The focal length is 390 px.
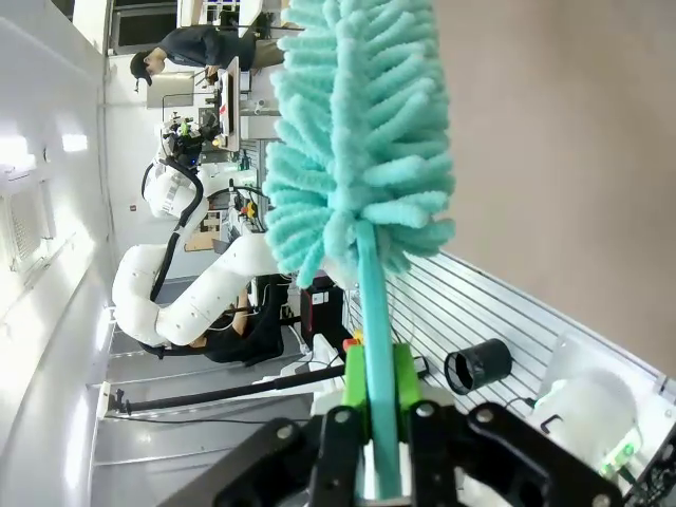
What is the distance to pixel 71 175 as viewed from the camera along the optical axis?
3.848 meters

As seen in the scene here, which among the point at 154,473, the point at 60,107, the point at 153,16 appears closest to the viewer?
the point at 154,473

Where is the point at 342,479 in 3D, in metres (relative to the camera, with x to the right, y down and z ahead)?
(0.003, 0.051, 0.082)

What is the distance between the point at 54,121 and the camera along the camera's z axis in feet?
10.399

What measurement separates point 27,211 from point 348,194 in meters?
3.608

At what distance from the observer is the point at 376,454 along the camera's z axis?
0.111 meters

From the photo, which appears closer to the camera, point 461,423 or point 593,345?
point 461,423

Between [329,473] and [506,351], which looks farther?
[506,351]

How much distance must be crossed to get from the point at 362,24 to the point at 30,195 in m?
3.678

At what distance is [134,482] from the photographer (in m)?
2.600

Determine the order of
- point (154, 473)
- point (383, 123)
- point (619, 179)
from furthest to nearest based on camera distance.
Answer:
1. point (154, 473)
2. point (619, 179)
3. point (383, 123)

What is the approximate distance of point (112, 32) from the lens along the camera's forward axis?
15.934ft

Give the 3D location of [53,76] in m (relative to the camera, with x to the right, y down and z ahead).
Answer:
(-2.973, -2.012, 2.998)

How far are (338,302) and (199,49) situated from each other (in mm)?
1898

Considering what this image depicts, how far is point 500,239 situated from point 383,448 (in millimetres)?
392

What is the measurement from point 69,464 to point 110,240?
4089mm

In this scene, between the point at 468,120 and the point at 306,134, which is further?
the point at 468,120

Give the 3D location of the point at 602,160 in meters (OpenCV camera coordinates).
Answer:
(0.258, -0.098, 0.291)

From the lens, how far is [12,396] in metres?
1.885

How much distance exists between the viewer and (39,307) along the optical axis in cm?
268.9

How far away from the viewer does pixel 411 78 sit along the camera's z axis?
14.3 centimetres

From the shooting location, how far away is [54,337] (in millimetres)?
2981

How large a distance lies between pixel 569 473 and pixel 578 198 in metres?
0.341
